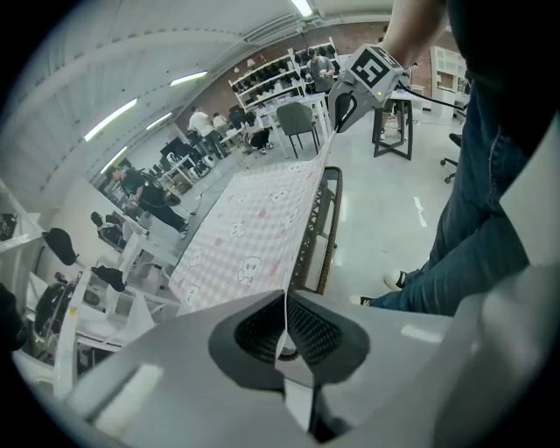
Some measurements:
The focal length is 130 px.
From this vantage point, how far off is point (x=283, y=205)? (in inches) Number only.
18.3
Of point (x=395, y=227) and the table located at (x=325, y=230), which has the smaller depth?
table located at (x=325, y=230)
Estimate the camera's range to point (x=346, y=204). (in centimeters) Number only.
116.0
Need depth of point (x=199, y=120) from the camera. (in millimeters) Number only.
2669
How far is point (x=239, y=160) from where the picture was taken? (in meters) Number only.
2.795
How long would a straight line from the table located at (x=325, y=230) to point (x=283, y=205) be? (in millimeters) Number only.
180
